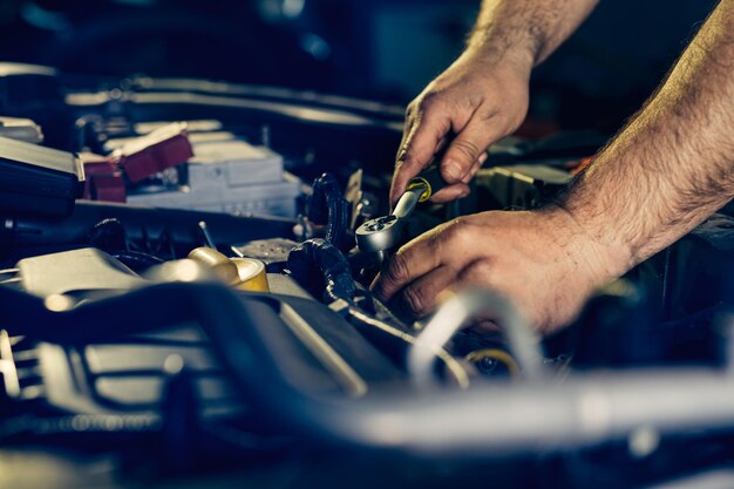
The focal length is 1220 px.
Query: Of the black hose at (331, 211) and the surface at (584, 147), which one is farther from the camera?
Result: surface at (584, 147)
Query: Of the surface at (661, 180) and the surface at (358, 412), which one is farther from the camera?
Result: surface at (661, 180)
Query: I want to know how far the metal tool is from the camera. [mm] Just the number.
Result: 1073
Query: Give an estimate of the distance between the metal tool at (400, 216) and the black hose at (331, 211). [mm] Just the number.
Result: 63
